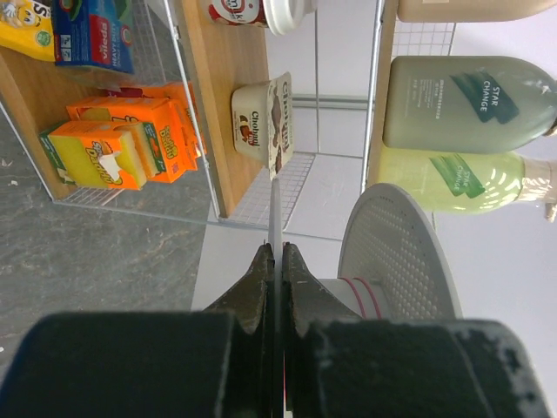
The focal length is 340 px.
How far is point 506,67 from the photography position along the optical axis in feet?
0.94

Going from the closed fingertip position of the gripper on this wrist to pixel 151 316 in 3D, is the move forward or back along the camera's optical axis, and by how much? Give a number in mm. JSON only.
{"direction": "back", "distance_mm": 115}

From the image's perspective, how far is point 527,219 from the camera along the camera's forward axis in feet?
2.57

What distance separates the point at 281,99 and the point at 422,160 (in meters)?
0.17

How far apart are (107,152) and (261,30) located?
24.0 centimetres

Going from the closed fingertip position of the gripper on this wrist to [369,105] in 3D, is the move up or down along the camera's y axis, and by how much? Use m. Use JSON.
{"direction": "up", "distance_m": 0.102}

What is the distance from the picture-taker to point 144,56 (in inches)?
23.20

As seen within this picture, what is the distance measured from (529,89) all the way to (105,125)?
439mm

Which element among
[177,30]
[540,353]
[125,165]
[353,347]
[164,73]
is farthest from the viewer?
[540,353]

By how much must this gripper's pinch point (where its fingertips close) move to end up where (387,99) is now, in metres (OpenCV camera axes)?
(0.097, -0.120, 0.160)

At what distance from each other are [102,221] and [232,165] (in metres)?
0.28

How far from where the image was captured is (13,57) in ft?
1.23

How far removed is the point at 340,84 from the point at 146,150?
1.820ft

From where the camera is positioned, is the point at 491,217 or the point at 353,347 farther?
the point at 491,217

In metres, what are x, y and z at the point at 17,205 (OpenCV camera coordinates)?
(-0.323, -0.005, 0.410)

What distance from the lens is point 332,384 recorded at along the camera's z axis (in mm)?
30

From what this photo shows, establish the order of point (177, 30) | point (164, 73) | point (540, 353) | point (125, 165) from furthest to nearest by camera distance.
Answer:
point (540, 353) > point (164, 73) > point (125, 165) > point (177, 30)

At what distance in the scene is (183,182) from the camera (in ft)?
2.47

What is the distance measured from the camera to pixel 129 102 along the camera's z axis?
0.43 meters

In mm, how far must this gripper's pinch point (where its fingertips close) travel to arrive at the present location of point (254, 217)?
253

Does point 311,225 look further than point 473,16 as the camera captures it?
Yes

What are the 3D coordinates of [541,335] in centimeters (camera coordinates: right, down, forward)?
(56.2, 27.4, 73.6)

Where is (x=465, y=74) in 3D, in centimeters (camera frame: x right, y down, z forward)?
(15.6, -11.7, 29.2)

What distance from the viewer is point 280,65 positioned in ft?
2.57

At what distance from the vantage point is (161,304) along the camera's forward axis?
725mm

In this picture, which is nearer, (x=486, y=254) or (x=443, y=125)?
(x=443, y=125)
